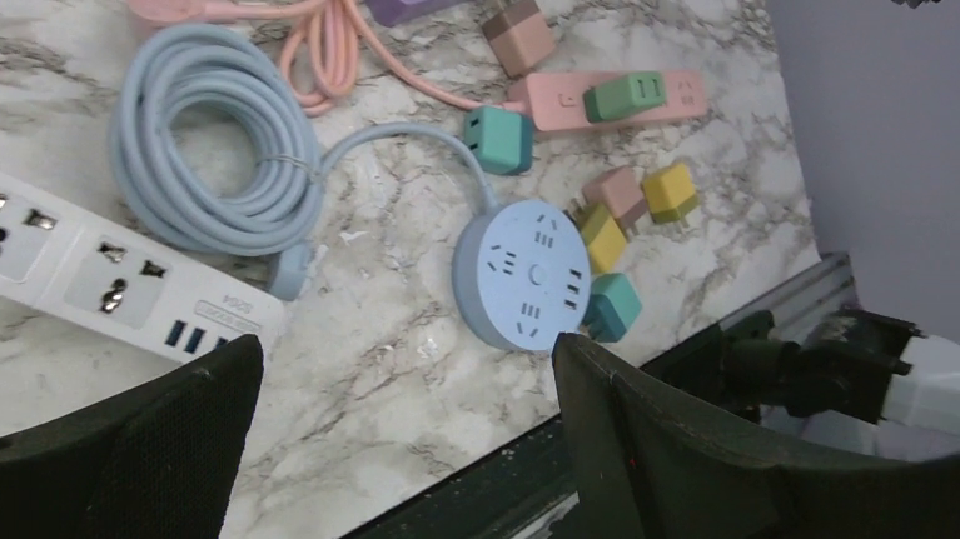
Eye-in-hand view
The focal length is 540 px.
Question: In the displayed image, does the pink power strip lie down or up relative to the yellow plug at pixel (600, 231)?
Answer: Up.

Question: can you tell me if the yellow plug at pixel (600, 231) is down or up from the teal plug at pixel (497, 129) in the picture?
Answer: Down.

Question: quick one: gripper goes right, does it move away from the pink power strip? (Y/N)
Answer: N.

Question: Tell me if the gripper is on the right or left side of the teal plug at pixel (497, 129) as shown in the photo.
Answer: Left.

Question: which side of the image does the yellow plug at pixel (600, 231) need to move toward to line up with the gripper?
Answer: Left.

